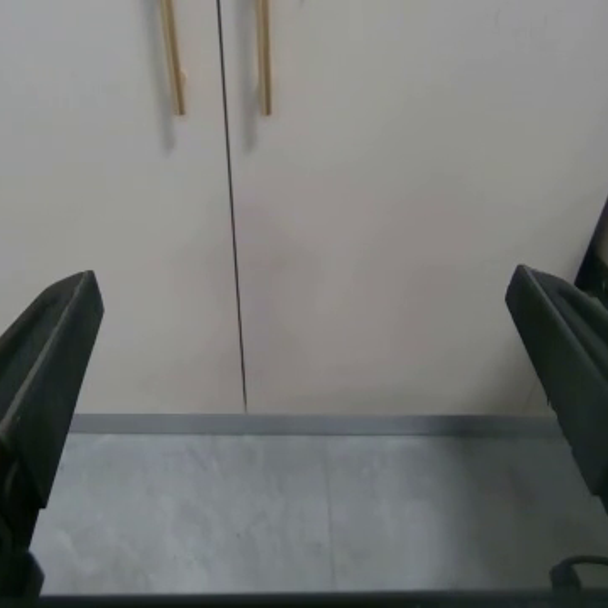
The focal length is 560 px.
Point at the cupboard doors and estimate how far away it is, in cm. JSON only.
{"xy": [406, 169], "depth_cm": 53.3}
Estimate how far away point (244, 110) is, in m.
0.501
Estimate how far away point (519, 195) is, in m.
0.547
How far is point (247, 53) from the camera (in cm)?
46.9
